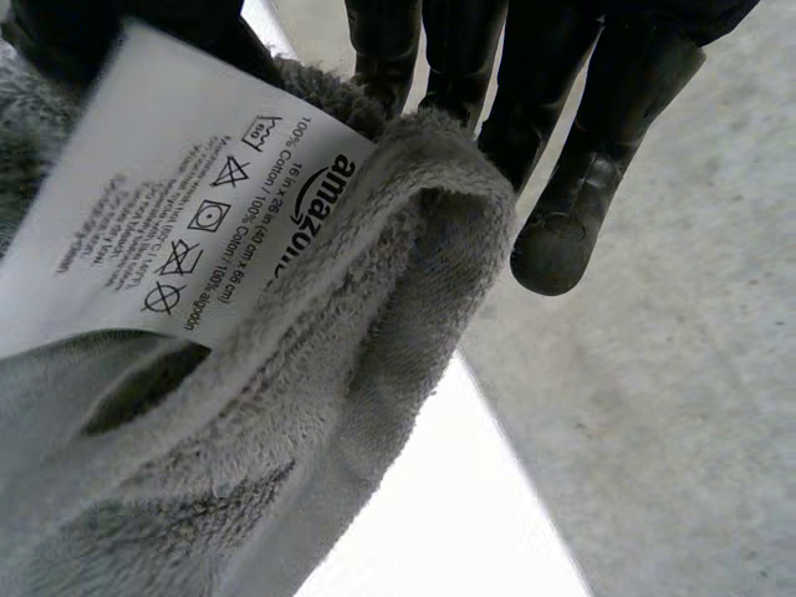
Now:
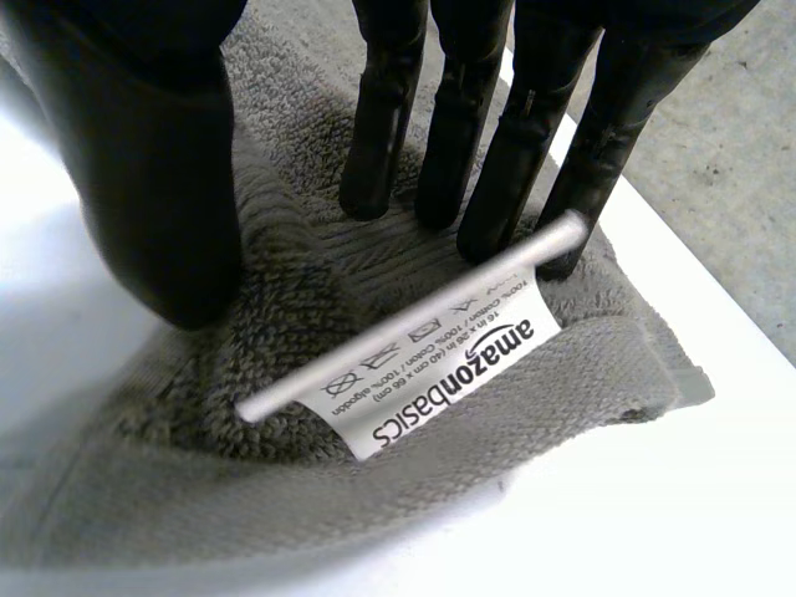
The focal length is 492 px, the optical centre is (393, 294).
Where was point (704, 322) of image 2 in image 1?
[443, 436]
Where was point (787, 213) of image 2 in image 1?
[532, 353]
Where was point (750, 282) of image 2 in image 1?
[505, 401]
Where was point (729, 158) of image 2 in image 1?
[499, 301]
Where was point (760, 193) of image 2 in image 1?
[516, 333]
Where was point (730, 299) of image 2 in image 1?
[487, 413]
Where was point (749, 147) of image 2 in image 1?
[512, 295]
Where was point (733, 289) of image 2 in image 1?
[493, 404]
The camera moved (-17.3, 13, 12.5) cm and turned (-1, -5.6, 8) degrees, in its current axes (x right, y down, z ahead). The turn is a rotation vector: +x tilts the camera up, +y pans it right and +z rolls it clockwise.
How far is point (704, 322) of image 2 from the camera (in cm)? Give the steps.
In image 1: (443, 436)
Lens distortion: small
Corrected for the turn = (443, 436) rotated by (1, 5.6, -8) degrees = (511, 417)
Disparity in x = 511 - 704 = -193 px
Pixels from centre = 511 - 393 = 118 px
Depth = (focal length * move right - pixels from centre * move ahead) / disparity = (492 * (-17.3) - 118 * 12.5) / (-193) = (-8511.6 - 1475) / (-193) = -9986.6 / (-193) = 51.7 cm
